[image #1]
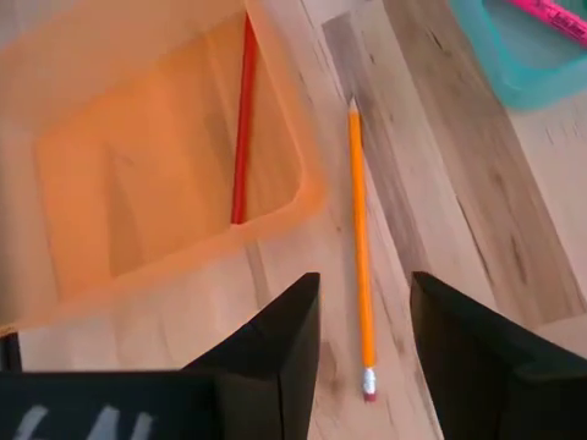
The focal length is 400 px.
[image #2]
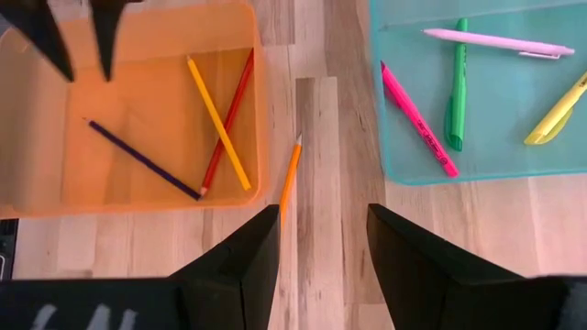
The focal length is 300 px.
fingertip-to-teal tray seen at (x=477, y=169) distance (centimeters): 25
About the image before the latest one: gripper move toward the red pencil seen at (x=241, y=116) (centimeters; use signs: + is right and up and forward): [-8, 3, 19]
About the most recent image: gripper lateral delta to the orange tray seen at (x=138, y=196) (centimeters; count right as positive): -19
